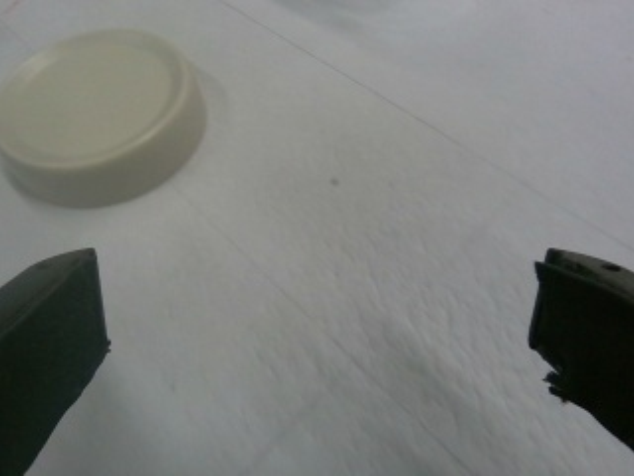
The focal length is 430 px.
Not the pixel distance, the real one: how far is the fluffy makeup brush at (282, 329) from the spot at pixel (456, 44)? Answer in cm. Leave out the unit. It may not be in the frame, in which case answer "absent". absent
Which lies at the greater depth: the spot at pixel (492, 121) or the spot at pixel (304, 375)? spot at pixel (492, 121)
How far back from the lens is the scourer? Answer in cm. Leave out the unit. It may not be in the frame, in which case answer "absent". absent
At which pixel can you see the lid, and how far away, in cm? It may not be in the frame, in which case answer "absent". (100, 114), 15.9cm
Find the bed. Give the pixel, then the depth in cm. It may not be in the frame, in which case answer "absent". absent
